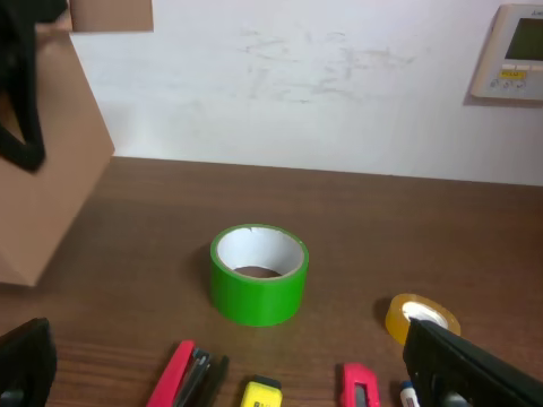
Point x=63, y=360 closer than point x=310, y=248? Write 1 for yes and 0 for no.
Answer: 1
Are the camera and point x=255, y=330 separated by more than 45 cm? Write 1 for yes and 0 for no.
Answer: 0
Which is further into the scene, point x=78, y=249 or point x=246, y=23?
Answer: Point x=246, y=23.
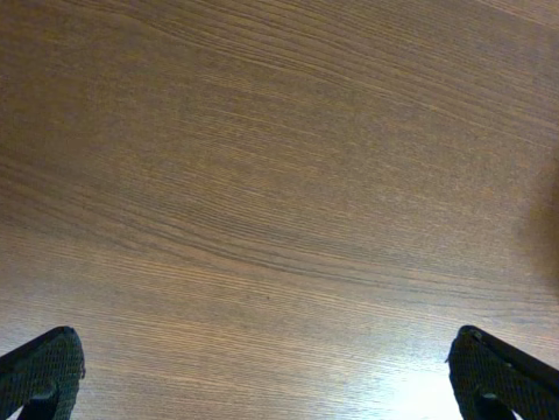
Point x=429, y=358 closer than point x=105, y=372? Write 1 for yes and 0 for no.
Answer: 0
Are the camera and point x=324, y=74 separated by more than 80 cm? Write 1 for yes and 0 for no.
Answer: 0
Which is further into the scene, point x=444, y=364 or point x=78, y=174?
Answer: Point x=444, y=364.
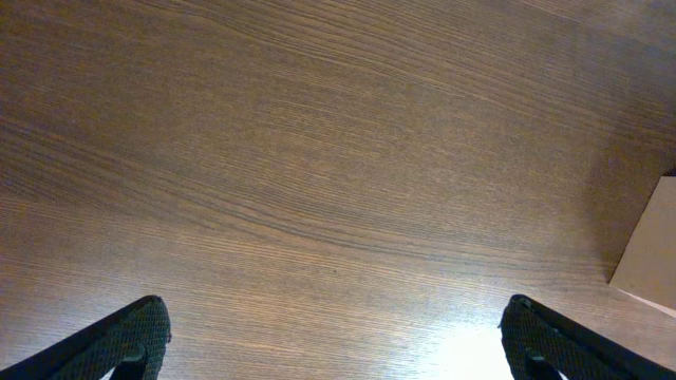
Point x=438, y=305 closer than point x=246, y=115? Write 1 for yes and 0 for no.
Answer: 0
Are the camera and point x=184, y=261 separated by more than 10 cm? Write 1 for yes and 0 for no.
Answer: 1
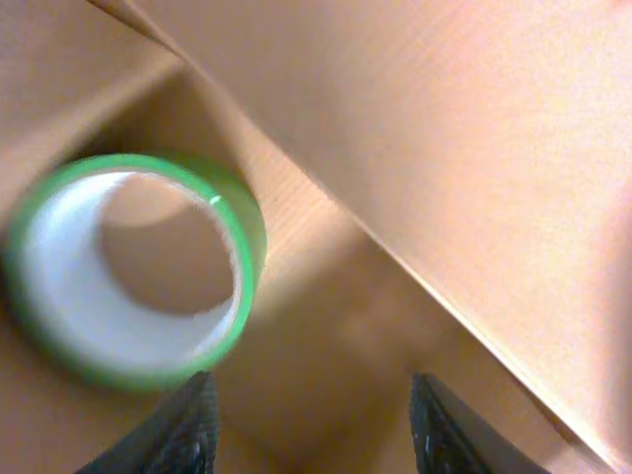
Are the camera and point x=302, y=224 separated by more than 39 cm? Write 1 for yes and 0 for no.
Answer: 0
